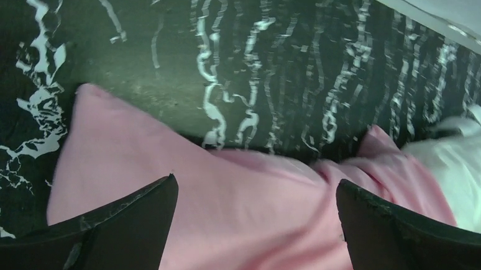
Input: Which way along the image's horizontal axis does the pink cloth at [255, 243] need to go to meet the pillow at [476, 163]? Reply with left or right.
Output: right
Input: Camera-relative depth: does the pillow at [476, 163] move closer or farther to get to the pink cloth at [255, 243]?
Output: closer
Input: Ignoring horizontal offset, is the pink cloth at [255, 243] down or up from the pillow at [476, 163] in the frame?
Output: down
